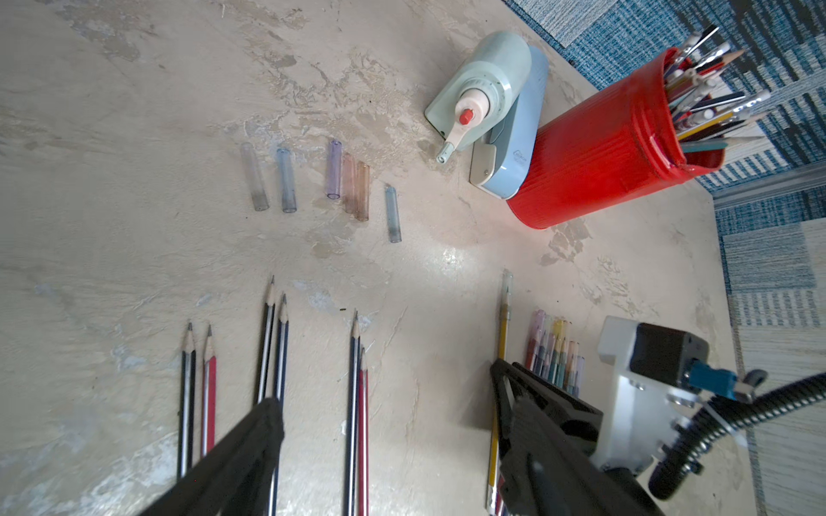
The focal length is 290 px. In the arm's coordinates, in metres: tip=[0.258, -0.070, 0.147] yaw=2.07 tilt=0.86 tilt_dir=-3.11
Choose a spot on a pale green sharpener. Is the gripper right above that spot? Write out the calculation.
Pale green sharpener: at (487, 84)
Spot straight below the gripper: (317, 373)
Offset right in the picture ≈ 0.103 m
Offset up in the picture ≈ 0.208 m
Picture right, in the arm's axes = (cos(yaw), sin(yaw)) = (cos(2.07), sin(2.07)) = (-0.479, 0.878)
Picture up, in the arm's axes = (-sin(yaw), cos(yaw)) = (-0.878, -0.479)
Move = offset right · picture right + offset up · picture up = 0.103 · (-0.479, 0.878) + 0.208 · (-0.878, -0.479) = (-0.232, -0.009) m
Goal = tip + move = (0.258, -0.070) + (-0.232, -0.009) = (0.026, -0.079) m
Distance to move = √((-0.232)² + (-0.009)²) = 0.232 m
Lined up (within 0.02 m)? 0.232 ≥ 0.02, so no
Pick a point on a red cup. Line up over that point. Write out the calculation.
Red cup: at (594, 147)
Spot straight below the gripper: (317, 373)
Offset right in the picture ≈ 0.197 m
Offset up in the picture ≈ 0.168 m
Picture right, in the arm's axes = (cos(yaw), sin(yaw)) = (cos(2.07), sin(2.07)) = (-0.479, 0.878)
Picture up, in the arm's axes = (-sin(yaw), cos(yaw)) = (-0.878, -0.479)
Move = offset right · picture right + offset up · picture up = 0.197 · (-0.479, 0.878) + 0.168 · (-0.878, -0.479) = (-0.242, 0.092) m
Goal = tip + move = (0.258, -0.070) + (-0.242, 0.092) = (0.016, 0.022) m
Distance to move = √((-0.242)² + 0.092²) = 0.259 m
Lined up before moving (within 0.02 m)? 0.259 ≥ 0.02, so no
